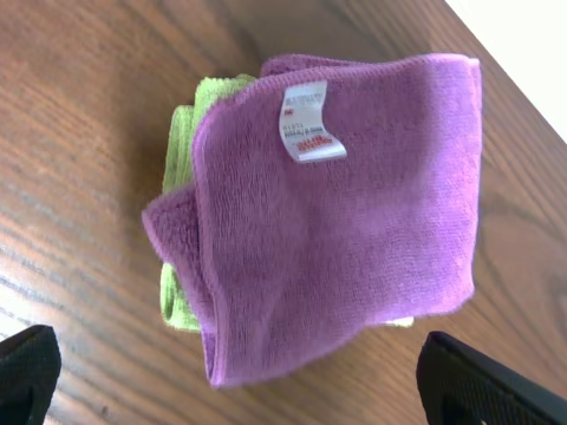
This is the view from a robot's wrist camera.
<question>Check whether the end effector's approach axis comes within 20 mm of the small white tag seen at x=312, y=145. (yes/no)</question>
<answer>No</answer>
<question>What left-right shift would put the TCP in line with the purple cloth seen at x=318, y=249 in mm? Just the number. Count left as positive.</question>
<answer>-35</answer>
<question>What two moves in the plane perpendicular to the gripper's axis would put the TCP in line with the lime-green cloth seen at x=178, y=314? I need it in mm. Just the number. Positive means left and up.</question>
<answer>[+24, -41]</answer>
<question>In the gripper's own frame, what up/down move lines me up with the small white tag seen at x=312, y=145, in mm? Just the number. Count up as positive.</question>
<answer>+28</answer>
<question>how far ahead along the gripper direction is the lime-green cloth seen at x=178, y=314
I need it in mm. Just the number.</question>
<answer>59</answer>
